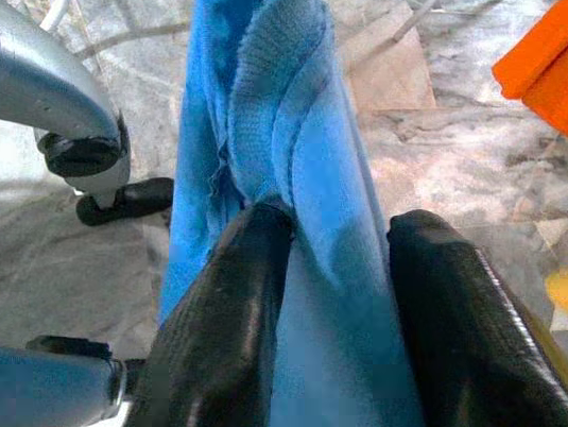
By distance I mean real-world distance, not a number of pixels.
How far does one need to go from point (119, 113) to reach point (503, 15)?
104.8 centimetres

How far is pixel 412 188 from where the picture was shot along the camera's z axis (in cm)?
91.4

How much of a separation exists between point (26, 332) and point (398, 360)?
83.2 cm

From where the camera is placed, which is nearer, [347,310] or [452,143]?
[347,310]

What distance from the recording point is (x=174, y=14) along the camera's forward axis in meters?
0.989

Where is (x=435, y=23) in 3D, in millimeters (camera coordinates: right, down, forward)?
(385, -481, 1065)

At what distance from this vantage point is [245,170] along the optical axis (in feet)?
0.322

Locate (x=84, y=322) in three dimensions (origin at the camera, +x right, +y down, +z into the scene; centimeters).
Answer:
(-34.4, 18.8, 76.1)

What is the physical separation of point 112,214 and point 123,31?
0.438m

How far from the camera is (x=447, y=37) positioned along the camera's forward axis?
1056mm

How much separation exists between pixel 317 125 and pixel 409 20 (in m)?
1.060

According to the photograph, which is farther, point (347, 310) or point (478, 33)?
point (478, 33)

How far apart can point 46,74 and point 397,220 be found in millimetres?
384

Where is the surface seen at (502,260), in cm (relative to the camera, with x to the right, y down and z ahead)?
(46.2, 10.0, 88.9)

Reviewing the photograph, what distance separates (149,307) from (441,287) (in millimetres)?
776

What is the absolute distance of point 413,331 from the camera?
0.070 meters

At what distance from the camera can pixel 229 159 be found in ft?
0.329

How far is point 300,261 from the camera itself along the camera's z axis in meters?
0.087

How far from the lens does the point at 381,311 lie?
0.243 ft

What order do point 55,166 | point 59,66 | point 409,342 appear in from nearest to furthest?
point 409,342, point 59,66, point 55,166

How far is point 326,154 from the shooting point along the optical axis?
0.085m

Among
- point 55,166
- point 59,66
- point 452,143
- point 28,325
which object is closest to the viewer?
point 59,66

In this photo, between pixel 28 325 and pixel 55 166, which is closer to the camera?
pixel 55 166
